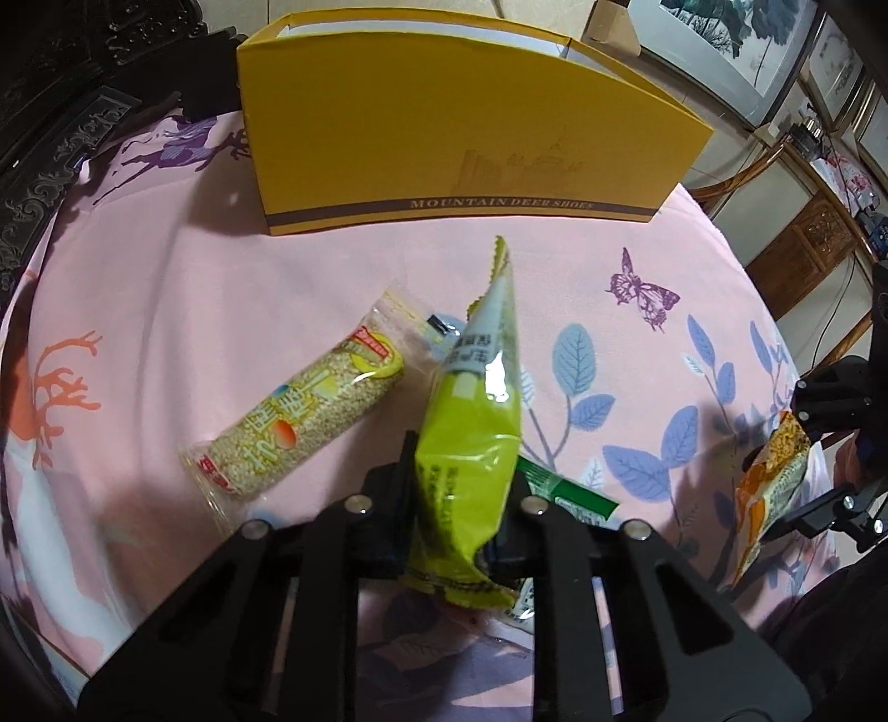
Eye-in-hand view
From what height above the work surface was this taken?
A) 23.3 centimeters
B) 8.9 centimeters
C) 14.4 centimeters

C

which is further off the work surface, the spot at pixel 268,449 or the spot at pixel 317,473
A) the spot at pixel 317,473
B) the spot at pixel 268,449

B

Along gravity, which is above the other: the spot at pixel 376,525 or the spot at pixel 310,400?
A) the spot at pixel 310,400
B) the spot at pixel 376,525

B

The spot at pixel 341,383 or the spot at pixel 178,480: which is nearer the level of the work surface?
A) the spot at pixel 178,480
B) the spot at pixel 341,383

A

